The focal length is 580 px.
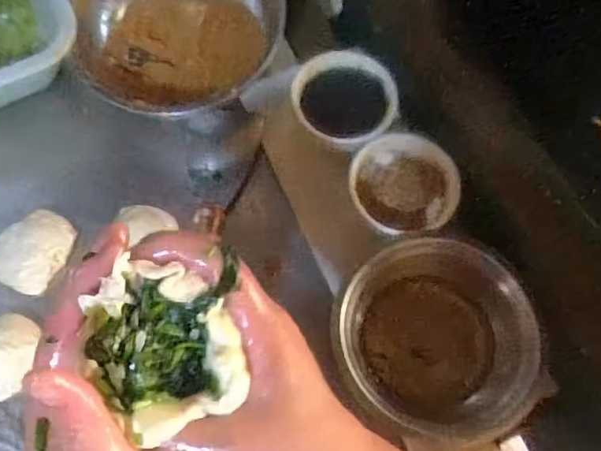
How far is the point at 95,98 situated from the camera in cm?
61.5

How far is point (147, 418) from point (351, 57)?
430 mm

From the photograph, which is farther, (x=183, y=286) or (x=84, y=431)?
(x=183, y=286)

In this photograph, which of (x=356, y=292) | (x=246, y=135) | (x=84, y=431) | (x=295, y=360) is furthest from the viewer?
(x=246, y=135)

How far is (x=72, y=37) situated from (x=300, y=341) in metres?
0.452

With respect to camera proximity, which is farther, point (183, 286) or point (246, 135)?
point (246, 135)

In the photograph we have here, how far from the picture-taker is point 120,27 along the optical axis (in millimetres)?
595

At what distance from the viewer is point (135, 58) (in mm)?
609

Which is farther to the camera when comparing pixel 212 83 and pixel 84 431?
pixel 212 83

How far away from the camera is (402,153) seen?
0.550 meters

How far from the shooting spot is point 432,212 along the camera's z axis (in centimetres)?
53.9

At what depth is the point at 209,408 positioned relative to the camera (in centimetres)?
24.2

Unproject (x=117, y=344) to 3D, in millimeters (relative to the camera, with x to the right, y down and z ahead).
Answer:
(-74, 48, 232)

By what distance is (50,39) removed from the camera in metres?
0.571

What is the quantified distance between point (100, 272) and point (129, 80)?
0.427 m

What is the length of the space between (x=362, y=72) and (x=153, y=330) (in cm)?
39.6

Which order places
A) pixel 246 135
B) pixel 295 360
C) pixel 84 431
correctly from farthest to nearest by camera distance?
pixel 246 135 > pixel 295 360 > pixel 84 431

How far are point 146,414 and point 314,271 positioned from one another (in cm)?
33.2

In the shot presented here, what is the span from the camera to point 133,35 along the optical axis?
0.600 m

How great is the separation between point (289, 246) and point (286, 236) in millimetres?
11

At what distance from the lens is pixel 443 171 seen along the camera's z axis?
53.9 cm

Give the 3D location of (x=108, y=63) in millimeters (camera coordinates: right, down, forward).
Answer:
(-204, -172, 605)

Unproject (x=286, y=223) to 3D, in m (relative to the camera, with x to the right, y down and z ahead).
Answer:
(-0.014, -0.002, 0.570)
